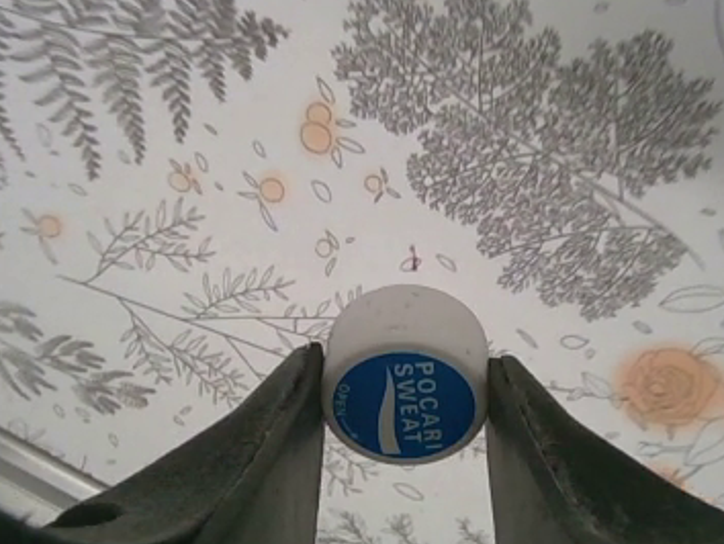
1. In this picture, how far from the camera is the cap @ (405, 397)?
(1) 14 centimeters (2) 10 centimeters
1
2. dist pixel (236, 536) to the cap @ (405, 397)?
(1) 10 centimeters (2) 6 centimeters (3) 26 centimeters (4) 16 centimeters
2
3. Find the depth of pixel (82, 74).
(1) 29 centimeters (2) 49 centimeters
1
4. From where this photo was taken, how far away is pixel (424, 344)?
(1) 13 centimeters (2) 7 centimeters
1
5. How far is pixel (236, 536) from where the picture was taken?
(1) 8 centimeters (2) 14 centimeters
1
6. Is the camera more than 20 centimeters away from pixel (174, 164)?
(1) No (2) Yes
2
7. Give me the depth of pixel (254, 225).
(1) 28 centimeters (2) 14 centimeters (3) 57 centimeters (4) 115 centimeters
1
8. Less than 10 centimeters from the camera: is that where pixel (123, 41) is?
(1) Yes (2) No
2
